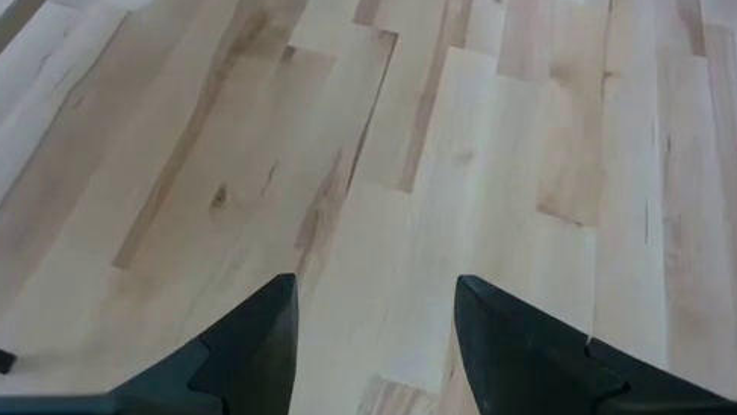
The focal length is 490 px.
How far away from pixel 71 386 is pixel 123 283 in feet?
0.215

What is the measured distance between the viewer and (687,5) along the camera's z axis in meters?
0.482

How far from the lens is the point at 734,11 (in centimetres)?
48.3

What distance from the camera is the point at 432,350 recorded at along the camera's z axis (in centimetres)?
30.3

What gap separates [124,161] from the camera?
13.55 inches

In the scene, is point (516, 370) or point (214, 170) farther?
point (214, 170)

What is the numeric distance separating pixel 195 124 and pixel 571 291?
0.291 m

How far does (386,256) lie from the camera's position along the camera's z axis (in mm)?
329

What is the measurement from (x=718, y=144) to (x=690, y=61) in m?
0.089

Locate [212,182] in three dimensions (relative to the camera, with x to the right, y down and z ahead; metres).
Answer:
(-0.112, -0.018, 0.343)

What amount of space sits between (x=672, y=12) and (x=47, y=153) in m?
0.552

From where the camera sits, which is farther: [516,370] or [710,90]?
[710,90]

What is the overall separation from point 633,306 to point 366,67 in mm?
262

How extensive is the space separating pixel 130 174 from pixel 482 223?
0.251 metres

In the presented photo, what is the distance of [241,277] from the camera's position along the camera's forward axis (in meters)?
0.312

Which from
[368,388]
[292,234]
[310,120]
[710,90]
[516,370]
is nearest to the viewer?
[516,370]

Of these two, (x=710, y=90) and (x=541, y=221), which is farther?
(x=710, y=90)

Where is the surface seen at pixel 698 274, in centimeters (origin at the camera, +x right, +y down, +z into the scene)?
(22.3, 4.6, 34.6)

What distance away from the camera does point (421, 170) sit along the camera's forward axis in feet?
1.195

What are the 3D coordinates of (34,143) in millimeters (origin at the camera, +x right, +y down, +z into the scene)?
(-247, -48, 343)

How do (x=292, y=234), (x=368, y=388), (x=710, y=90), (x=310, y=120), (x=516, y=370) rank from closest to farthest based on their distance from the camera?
(x=516, y=370), (x=368, y=388), (x=292, y=234), (x=310, y=120), (x=710, y=90)

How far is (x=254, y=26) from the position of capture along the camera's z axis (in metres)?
0.418

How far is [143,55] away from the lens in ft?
1.285
